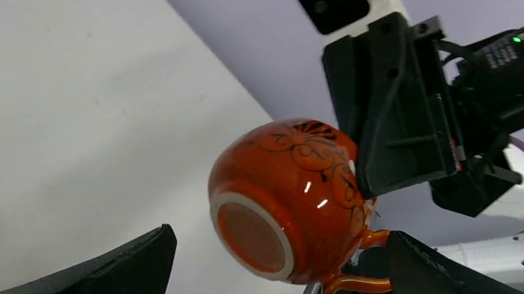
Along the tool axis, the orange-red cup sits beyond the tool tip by 0.010 m.
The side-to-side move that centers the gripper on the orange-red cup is 0.005 m right.
